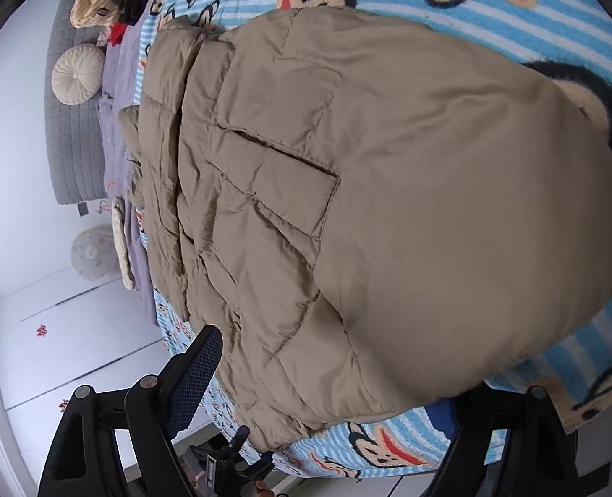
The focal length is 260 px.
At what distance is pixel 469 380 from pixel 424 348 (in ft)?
0.07

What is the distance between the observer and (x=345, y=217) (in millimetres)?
110

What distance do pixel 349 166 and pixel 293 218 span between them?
1.76 inches

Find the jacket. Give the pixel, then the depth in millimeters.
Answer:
(400, 205), 84 millimeters

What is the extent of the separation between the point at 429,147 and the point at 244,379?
0.33m

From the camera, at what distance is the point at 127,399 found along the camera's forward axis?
0.06 m

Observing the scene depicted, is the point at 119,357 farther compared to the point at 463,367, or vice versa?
the point at 119,357

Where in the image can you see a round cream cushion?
(78, 71)

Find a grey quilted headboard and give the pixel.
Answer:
(70, 141)

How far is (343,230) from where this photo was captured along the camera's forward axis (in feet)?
0.36

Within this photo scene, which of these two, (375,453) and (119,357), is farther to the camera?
(119,357)

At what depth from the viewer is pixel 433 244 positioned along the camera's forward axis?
0.07 m

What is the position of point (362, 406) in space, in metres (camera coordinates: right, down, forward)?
(0.030, 0.084, 0.118)

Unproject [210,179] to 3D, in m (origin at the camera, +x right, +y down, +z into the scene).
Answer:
(-0.084, -0.062, 0.211)

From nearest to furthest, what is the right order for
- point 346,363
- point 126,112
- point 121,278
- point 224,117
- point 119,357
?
point 346,363
point 224,117
point 126,112
point 119,357
point 121,278

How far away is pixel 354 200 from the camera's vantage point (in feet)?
0.34

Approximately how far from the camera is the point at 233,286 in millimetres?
241

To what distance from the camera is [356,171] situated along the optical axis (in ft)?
0.33

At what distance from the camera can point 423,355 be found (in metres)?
0.08

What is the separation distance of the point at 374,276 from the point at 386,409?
0.217 ft
